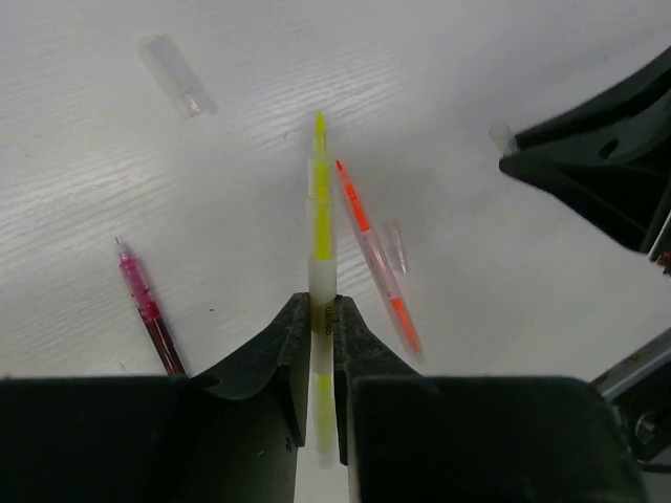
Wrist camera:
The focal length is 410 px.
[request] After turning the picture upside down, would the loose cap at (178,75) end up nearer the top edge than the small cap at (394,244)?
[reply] no
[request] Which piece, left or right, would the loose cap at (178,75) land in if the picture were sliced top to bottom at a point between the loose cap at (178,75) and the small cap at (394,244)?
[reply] left
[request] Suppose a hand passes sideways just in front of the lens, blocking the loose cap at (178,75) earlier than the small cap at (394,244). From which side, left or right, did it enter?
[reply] left
